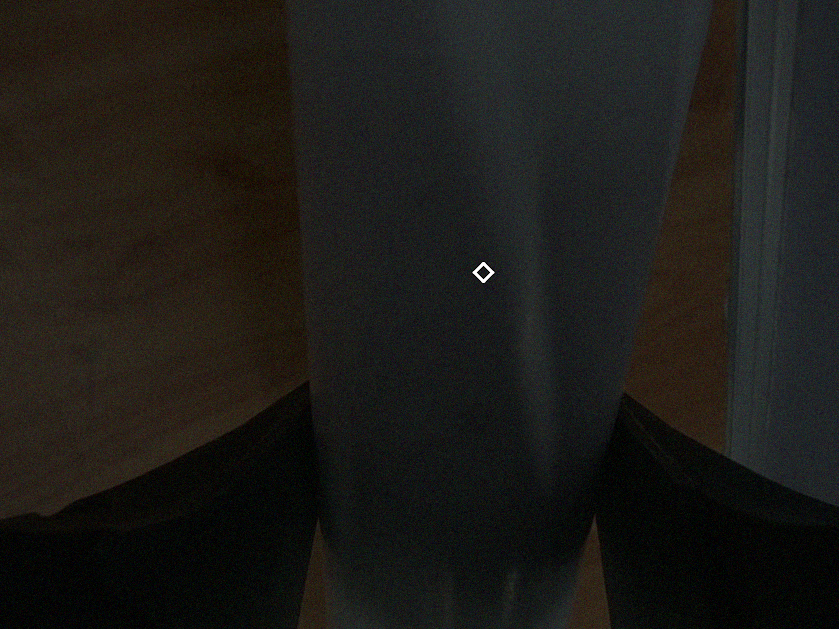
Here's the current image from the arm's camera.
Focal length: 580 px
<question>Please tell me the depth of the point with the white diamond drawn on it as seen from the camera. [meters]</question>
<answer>0.088</answer>
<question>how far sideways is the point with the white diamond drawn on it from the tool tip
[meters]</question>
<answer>right 0.010</answer>
